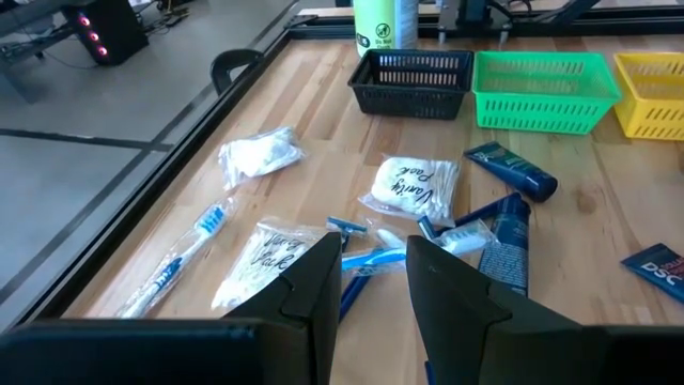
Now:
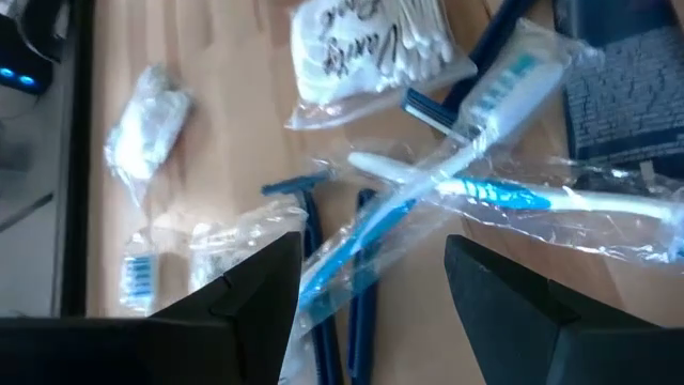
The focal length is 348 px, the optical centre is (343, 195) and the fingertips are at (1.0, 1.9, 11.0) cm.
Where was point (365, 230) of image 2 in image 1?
[376, 256]
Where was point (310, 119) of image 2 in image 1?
[371, 203]
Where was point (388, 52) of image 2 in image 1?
[423, 199]
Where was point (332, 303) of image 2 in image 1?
[347, 275]
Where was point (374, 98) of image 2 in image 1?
[405, 212]
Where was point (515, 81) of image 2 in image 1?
[467, 236]
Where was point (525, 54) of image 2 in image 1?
[475, 228]
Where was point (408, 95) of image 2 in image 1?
[423, 219]
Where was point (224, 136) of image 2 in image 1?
[311, 184]
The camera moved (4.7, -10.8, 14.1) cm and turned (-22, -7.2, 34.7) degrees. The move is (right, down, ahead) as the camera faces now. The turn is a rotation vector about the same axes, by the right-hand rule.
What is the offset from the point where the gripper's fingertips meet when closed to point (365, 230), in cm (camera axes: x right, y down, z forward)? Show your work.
Match in image 1: (376, 256)
Lens distortion: small
Without the rotation = (376, 256) rotated by (22, 7.2, -34.7) degrees = (409, 84)
Shift in y = 84 - 230 = -146 px
Pixels from centre = 84 - 195 = -111 px
Depth = (focal length * move down - pixels from centre * move ahead) / shift = (348 * (-10.8) - (-111) * 14.1) / (-146) = (-3758.4 - (-1565.1)) / (-146) = -2193.3 / (-146) = 15.0 cm
Right of the camera = (x - centre x) * depth / focal length = (365 - 343) * 15.0 / 348 = 0.9 cm
Down from the camera = (y - centre y) * depth / focal length = (230 - 195) * 15.0 / 348 = 1.5 cm
Offset = (right, down, depth) - fingertips = (0.9, 1.5, 15.0) - (1.0, 1.9, 11.0) = (-0.1, -0.4, 4.0) cm
Is that point where the fingertips would close? no
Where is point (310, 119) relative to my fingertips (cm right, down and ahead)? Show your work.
Match in image 1: (371, 203)
Lens distortion: small
Without the rotation = (371, 203) rotated by (22, 7.2, -34.7) degrees = (375, 37)
Shift in y = 37 - 119 = -82 px
Pixels from centre = 37 - 195 = -158 px
Depth = (focal length * move down - pixels from centre * move ahead) / shift = (348 * (-10.8) - (-158) * 14.1) / (-82) = (-3758.4 - (-2227.8)) / (-82) = -1530.6 / (-82) = 18.7 cm
Right of the camera = (x - centre x) * depth / focal length = (310 - 343) * 18.7 / 348 = -1.8 cm
Down from the camera = (y - centre y) * depth / focal length = (119 - 195) * 18.7 / 348 = -4.1 cm
Offset = (right, down, depth) - fingertips = (-1.8, -4.1, 18.7) - (1.0, 1.9, 11.0) = (-2.8, -6.0, 7.7) cm
Is that point where the fingertips would close? no
